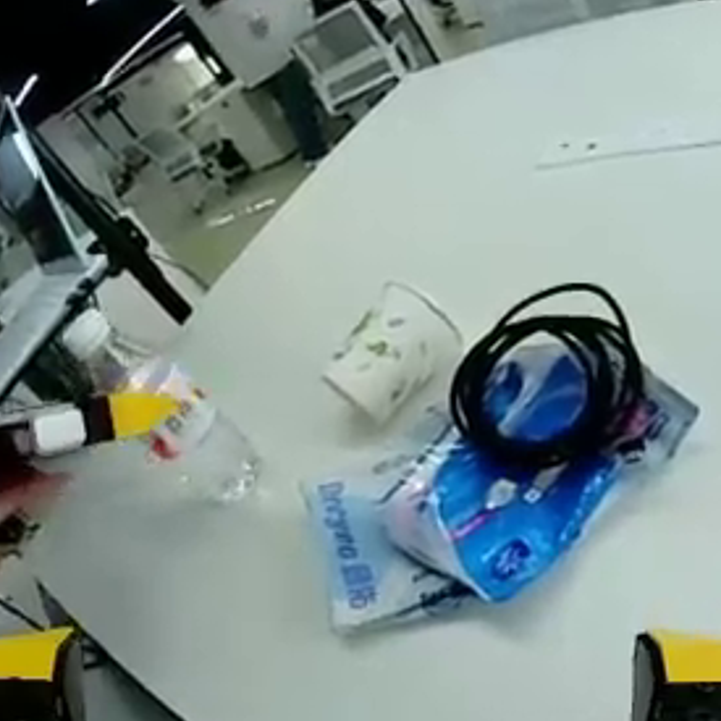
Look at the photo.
Once the photo is flipped top to bottom, which side of the frame holds the bottle at (208, 449), left or right? Answer in JSON. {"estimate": "left"}
Shifting my gaze from the bottle at (208, 449) to the cup in this shot, do my eyes move right or left? Answer in JSON. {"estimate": "right"}
